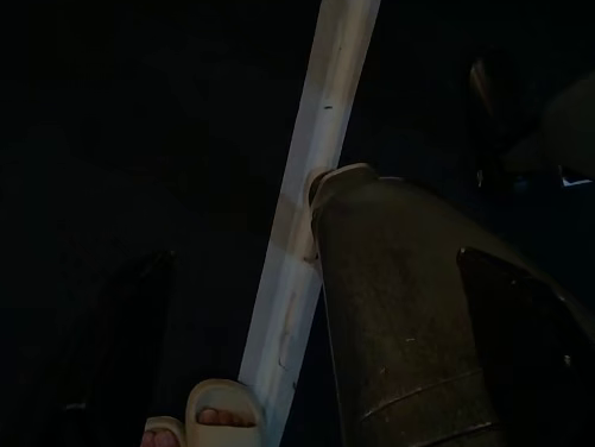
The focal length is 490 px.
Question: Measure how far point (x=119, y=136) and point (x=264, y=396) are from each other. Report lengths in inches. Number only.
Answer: 13.6

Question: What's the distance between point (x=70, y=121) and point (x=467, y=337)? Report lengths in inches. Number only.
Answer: 20.8

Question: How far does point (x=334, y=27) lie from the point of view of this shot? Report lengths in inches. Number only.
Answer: 21.1

